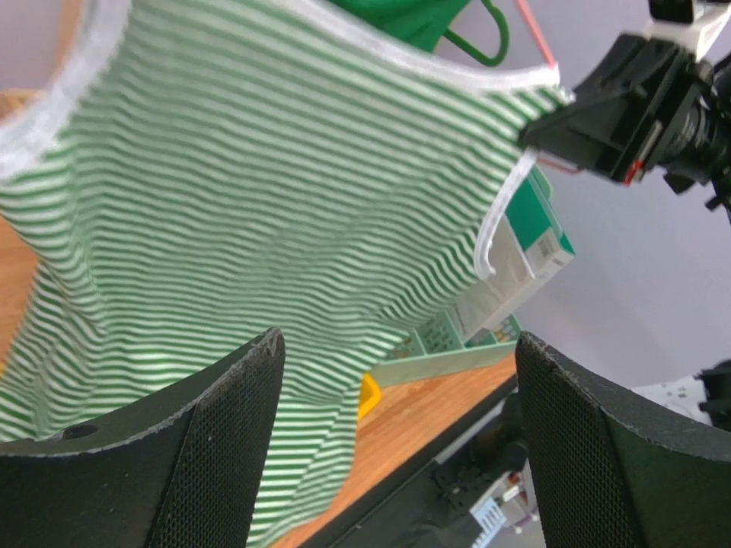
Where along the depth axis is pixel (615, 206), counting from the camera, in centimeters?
Roughly 80.1cm from the viewpoint.
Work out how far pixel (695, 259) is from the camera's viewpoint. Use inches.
It's 29.2in away.
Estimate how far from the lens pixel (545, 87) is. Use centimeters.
It's 32.0cm away.
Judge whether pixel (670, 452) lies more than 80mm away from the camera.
nope
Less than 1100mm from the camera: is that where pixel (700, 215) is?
yep
